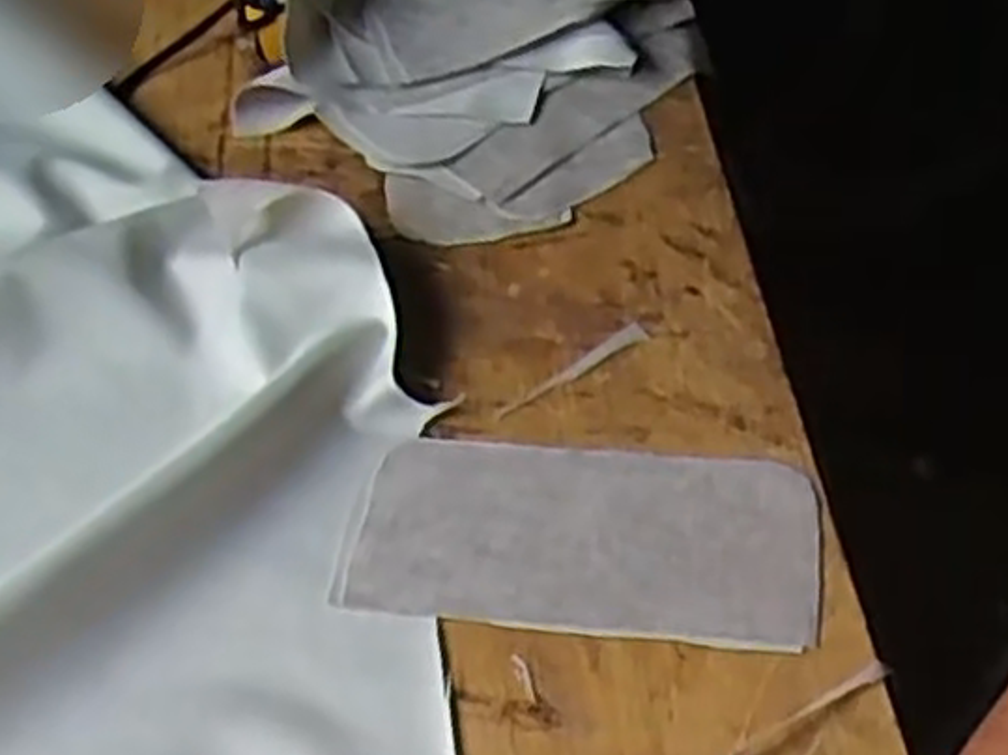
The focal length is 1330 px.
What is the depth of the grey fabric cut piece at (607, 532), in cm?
66.4
